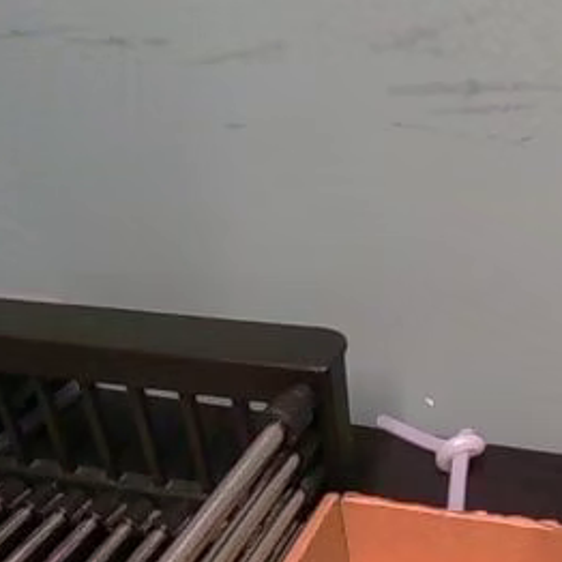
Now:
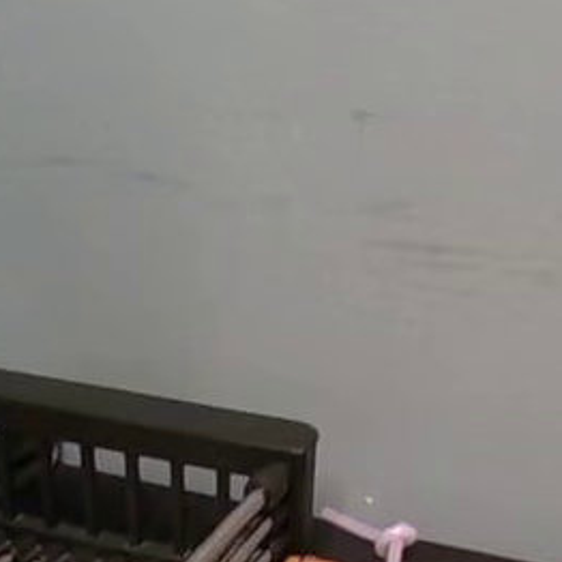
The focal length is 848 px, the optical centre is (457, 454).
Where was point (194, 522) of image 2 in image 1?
[218, 457]
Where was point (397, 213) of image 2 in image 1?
[421, 46]
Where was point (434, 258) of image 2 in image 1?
[473, 100]
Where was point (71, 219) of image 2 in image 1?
[47, 105]
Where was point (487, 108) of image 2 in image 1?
out of view
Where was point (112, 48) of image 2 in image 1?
out of view
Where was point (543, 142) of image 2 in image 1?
out of view
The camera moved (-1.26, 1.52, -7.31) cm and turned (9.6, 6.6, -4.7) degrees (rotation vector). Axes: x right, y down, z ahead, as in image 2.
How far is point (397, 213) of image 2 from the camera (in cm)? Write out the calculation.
In image 1: (421, 46)
Lens distortion: small
Without the rotation = (421, 46) rotated by (-9.6, -6.6, 4.7) degrees = (354, 201)
Disparity in x = 354 - 397 = -43 px
Pixels from centre = 354 - 457 = -103 px
Depth = (focal length * move right - pixels from centre * move ahead) / disparity = (848 * (-1.26) - (-103) * (-7.31)) / (-43) = (-1068.48 - 752.93) / (-43) = -1821.41 / (-43) = 42.4 cm
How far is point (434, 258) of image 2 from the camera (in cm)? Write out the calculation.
In image 1: (473, 100)
Lens distortion: small
Without the rotation = (473, 100) rotated by (-9.6, -6.6, 4.7) degrees = (399, 255)
Disparity in x = 399 - 434 = -35 px
Pixels from centre = 399 - 457 = -58 px
Depth = (focal length * move right - pixels from centre * move ahead) / disparity = (848 * (-1.26) - (-58) * (-7.31)) / (-35) = (-1068.48 - 423.98) / (-35) = -1492.46 / (-35) = 42.6 cm
